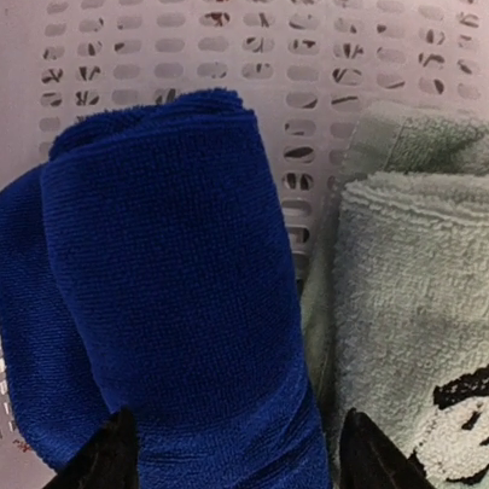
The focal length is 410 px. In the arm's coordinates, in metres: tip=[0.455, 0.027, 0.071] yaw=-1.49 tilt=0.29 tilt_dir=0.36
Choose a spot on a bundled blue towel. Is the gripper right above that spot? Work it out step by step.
Bundled blue towel: pixel (143, 278)
Spot straight below the gripper: (240, 422)
Offset right in the image ~ -0.022 m
Offset up in the image ~ 0.040 m
Image right, in the arm's axes = (cos(yaw), sin(yaw)) = (cos(-1.49), sin(-1.49)) = (0.081, -0.997)
Image up, in the arm's axes = (-sin(yaw), cos(yaw)) = (0.997, 0.081)
Move = offset right * image right + offset up * image up = -0.022 * (0.081, -0.997) + 0.040 * (0.997, 0.081) = (0.038, 0.025) m
Target = tip + move = (0.455, 0.027) + (0.038, 0.025) = (0.493, 0.052) m
Distance to move = sqrt(0.038**2 + 0.025**2) = 0.045 m
Lined up (within 0.02 m)? 0.045 >= 0.02, so no
